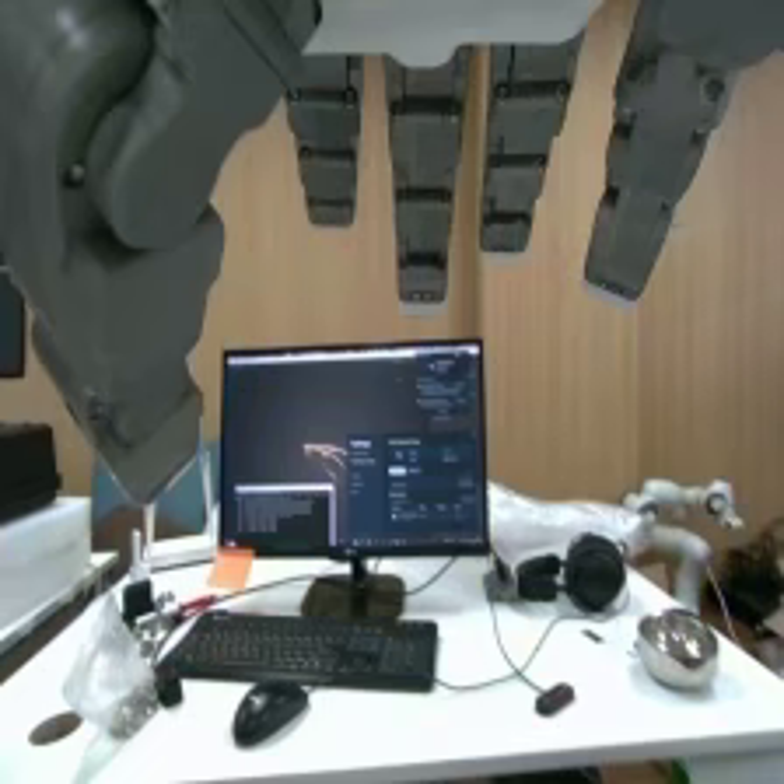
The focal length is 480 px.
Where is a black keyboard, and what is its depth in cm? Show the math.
Location: (306, 649)
Edge pixels: (177, 644), (436, 657)
Size in the image = sqrt((436 - 177)^2 + (657 - 644)^2) = 259 px
Actual size: about 44.9 cm
Depth = focal length * actual size / size in the image = 480 * 44.9 / 259 = 83.2 cm
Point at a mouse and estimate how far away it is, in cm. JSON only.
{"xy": [271, 712], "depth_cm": 64.5}
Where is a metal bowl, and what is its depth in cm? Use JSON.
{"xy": [677, 649], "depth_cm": 72.0}
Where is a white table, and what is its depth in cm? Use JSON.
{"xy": [509, 736], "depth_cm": 62.9}
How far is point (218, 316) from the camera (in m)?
2.829
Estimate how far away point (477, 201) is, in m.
2.816
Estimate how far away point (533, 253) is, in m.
2.598
